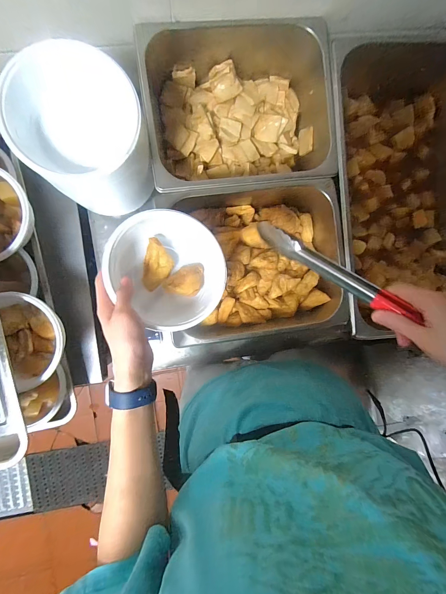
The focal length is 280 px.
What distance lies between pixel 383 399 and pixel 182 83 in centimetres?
78.4

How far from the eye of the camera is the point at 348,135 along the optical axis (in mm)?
633

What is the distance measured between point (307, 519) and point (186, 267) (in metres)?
0.346

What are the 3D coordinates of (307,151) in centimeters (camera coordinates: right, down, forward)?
(16.7, -28.8, 55.0)

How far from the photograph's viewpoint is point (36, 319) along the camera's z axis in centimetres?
52.5

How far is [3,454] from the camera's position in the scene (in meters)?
0.459

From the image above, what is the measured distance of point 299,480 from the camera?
0.254 metres

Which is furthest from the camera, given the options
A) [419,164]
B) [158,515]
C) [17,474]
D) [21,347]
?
[17,474]

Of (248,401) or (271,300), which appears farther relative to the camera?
(271,300)

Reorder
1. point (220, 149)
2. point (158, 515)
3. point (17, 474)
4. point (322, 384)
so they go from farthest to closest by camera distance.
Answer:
point (17, 474) → point (220, 149) → point (322, 384) → point (158, 515)

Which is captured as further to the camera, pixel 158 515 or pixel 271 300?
pixel 271 300

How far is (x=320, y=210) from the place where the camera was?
21.95 inches

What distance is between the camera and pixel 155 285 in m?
0.424

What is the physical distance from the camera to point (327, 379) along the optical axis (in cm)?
47.1

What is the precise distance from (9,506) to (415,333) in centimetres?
204.3

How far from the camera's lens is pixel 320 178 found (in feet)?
1.623

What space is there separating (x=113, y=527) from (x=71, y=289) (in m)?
0.488

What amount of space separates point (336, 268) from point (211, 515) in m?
0.316

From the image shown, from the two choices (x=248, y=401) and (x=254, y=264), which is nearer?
(x=248, y=401)

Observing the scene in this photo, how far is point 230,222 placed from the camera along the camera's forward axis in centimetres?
53.5

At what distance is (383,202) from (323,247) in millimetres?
207

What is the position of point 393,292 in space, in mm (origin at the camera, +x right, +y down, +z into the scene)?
(207, -5, 338)

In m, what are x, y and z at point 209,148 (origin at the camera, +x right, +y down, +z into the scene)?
(-0.026, -0.297, 0.554)
